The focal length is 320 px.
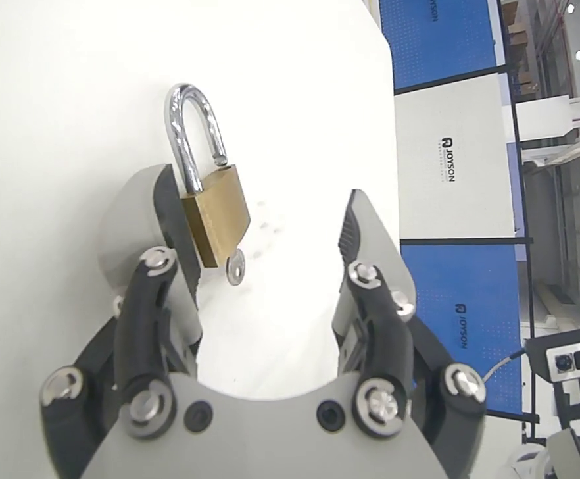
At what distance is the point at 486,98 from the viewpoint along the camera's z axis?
250.4 centimetres

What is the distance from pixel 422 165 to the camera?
285.5 centimetres

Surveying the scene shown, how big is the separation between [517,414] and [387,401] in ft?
11.814

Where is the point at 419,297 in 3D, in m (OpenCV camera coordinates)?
(1.212, 0.535, 3.081)

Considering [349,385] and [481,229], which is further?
[481,229]

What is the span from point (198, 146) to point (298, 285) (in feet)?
0.431

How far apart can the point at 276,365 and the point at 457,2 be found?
11.272 feet

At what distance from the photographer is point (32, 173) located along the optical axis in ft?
0.283

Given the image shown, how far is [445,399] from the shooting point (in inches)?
2.81

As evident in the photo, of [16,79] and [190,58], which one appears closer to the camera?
[16,79]

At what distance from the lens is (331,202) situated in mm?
290

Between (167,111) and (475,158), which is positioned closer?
(167,111)

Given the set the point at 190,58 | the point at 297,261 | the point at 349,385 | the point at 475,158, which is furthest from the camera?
the point at 475,158

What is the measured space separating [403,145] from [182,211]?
3151 millimetres

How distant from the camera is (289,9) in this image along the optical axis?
0.705 feet

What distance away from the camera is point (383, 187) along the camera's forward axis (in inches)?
18.47

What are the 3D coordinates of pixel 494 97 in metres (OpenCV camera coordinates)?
(1.687, -1.151, 2.472)

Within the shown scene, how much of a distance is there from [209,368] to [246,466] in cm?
11.3

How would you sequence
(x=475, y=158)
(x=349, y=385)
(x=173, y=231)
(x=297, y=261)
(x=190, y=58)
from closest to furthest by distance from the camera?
(x=349, y=385)
(x=173, y=231)
(x=190, y=58)
(x=297, y=261)
(x=475, y=158)

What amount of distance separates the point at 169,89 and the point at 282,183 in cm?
10.1

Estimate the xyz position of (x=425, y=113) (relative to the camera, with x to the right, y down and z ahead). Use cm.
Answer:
(123.5, -114.0, 277.9)

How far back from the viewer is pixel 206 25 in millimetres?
143

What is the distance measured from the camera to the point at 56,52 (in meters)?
0.087
